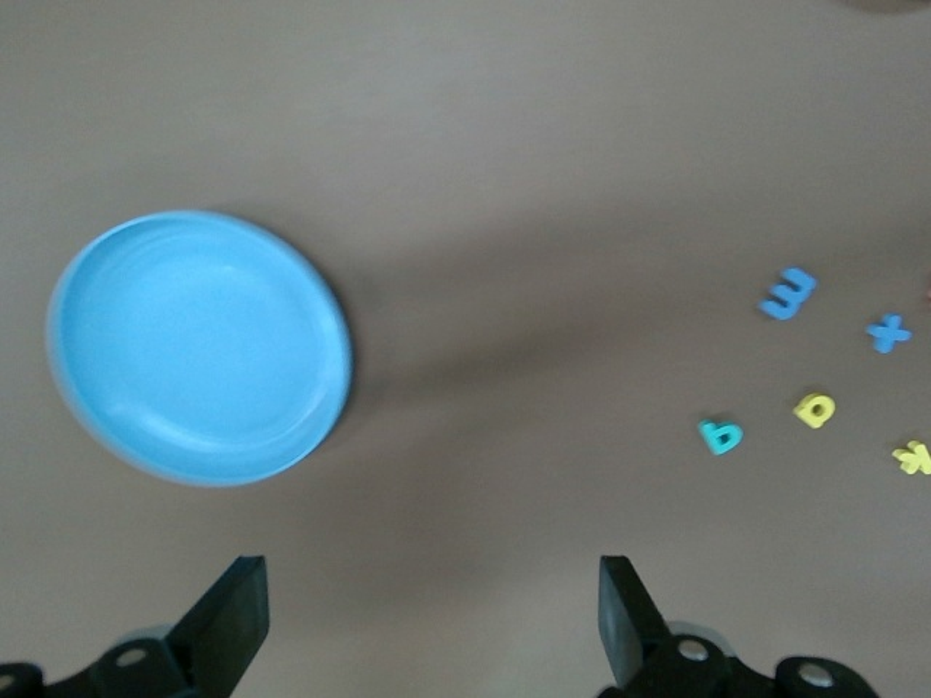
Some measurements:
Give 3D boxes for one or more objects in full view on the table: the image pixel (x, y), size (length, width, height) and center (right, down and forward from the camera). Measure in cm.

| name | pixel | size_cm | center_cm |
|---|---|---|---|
| blue plate | [197, 348] | [19.5, 19.3, 2.4] | [-18.1, 0.3, 39.8] |

